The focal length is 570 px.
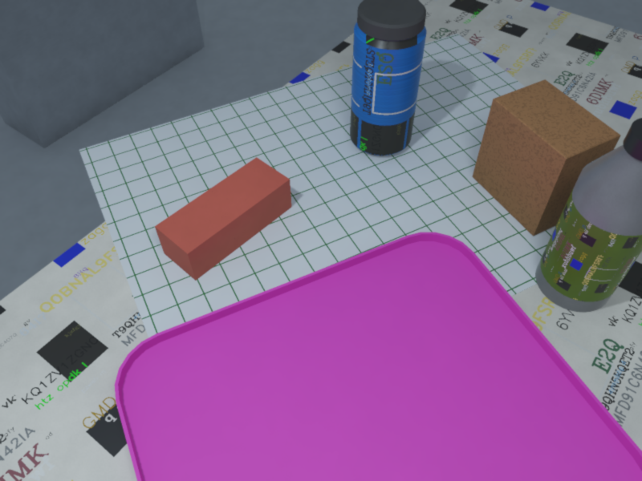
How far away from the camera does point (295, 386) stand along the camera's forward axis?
16.45 inches

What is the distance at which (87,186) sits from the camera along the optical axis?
1739 millimetres

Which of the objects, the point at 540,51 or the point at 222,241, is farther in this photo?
the point at 540,51

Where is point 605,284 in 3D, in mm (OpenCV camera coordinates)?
(214, 33, 431)

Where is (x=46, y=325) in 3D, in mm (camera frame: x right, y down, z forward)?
(-219, 68, 457)

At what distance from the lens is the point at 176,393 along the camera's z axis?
0.41 m

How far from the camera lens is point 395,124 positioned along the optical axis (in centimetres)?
54.6

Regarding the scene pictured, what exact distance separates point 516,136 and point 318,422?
0.28 metres

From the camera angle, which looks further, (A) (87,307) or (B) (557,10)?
(B) (557,10)

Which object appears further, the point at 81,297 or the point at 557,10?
the point at 557,10

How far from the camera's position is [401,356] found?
1.420ft

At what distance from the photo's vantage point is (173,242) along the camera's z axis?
46.3cm

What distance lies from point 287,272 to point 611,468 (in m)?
0.28

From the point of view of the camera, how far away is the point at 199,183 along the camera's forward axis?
559 mm

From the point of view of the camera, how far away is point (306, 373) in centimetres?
42.4

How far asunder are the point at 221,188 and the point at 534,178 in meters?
0.27

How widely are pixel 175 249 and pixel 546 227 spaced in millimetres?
325
